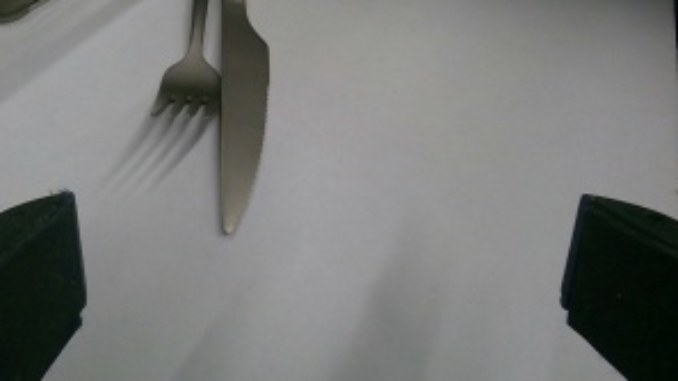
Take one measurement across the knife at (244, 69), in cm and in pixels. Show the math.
True size ~ 1.8 cm
Edge pixels: (222, 69), (268, 69)
Apparent size = 268 - 222 = 46 px
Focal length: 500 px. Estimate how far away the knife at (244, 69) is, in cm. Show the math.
Depth = focal length * true size / apparent size = 500 * 1.8 / 46 = 19.6 cm
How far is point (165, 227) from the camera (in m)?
0.153
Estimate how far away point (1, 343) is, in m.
0.067
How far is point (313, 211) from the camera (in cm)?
16.4
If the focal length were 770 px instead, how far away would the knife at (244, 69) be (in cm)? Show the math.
Depth = focal length * true size / apparent size = 770 * 1.8 / 46 = 30.1 cm
